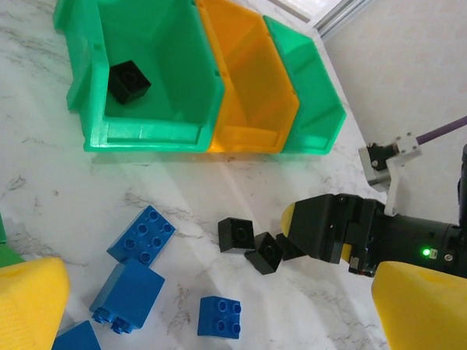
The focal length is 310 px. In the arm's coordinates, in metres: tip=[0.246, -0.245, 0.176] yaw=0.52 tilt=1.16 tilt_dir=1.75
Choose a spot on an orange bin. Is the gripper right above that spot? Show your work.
Orange bin: at (260, 105)
Going straight down, the gripper lands at: (74, 316)
Gap right in the picture: about 0.160 m
Gap up in the picture: about 0.263 m
Picture right, in the arm's axes = (cos(yaw), sin(yaw)) = (cos(0.52), sin(0.52)) = (0.868, 0.497)
Picture up, in the arm's axes = (-sin(yaw), cos(yaw)) = (-0.497, 0.868)
Move = gap right * picture right + gap up * picture up = 0.160 * (0.868, 0.497) + 0.263 * (-0.497, 0.868) = (0.008, 0.308) m
Goal = tip + move = (0.246, -0.245) + (0.008, 0.308) = (0.254, 0.063) m
Distance to move = sqrt(0.008^2 + 0.308^2) = 0.308 m
Lined up (within 0.02 m)? 0.308 >= 0.02, so no
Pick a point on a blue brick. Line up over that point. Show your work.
Blue brick: at (219, 312)
Going straight down, the gripper lands at: (74, 316)
Gap right in the picture: about 0.109 m
Gap up in the picture: about 0.010 m
Picture right, in the arm's axes = (cos(yaw), sin(yaw)) = (cos(0.52), sin(0.52)) = (0.868, 0.497)
Picture up, in the arm's axes = (-sin(yaw), cos(yaw)) = (-0.497, 0.868)
Move = gap right * picture right + gap up * picture up = 0.109 * (0.868, 0.497) + 0.010 * (-0.497, 0.868) = (0.090, 0.063) m
Goal = tip + move = (0.246, -0.245) + (0.090, 0.063) = (0.336, -0.182) m
Distance to move = sqrt(0.090^2 + 0.063^2) = 0.110 m
Already lined up (within 0.02 m)? 0.110 >= 0.02, so no
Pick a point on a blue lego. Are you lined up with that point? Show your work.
Blue lego: at (123, 302)
Going straight down, the gripper lands at: (74, 316)
Gap right in the picture: about 0.022 m
Gap up in the picture: about 0.008 m
Picture right, in the arm's axes = (cos(yaw), sin(yaw)) = (cos(0.52), sin(0.52)) = (0.868, 0.497)
Picture up, in the arm's axes = (-sin(yaw), cos(yaw)) = (-0.497, 0.868)
Move = gap right * picture right + gap up * picture up = 0.022 * (0.868, 0.497) + 0.008 * (-0.497, 0.868) = (0.015, 0.018) m
Goal = tip + move = (0.246, -0.245) + (0.015, 0.018) = (0.261, -0.227) m
Distance to move = sqrt(0.015^2 + 0.018^2) = 0.023 m
Lined up (within 0.02 m)? 0.023 >= 0.02, so no
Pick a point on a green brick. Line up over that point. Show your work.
Green brick: at (3, 256)
Going straight down, the gripper lands at: (74, 316)
Gap right in the picture: about -0.055 m
Gap up in the picture: about 0.025 m
Picture right, in the arm's axes = (cos(yaw), sin(yaw)) = (cos(0.52), sin(0.52)) = (0.868, 0.497)
Picture up, in the arm's axes = (-sin(yaw), cos(yaw)) = (-0.497, 0.868)
Move = gap right * picture right + gap up * picture up = -0.055 * (0.868, 0.497) + 0.025 * (-0.497, 0.868) = (-0.060, -0.006) m
Goal = tip + move = (0.246, -0.245) + (-0.060, -0.006) = (0.186, -0.251) m
Distance to move = sqrt((-0.060)^2 + (-0.006)^2) = 0.060 m
Already lined up (within 0.02 m)? 0.060 >= 0.02, so no
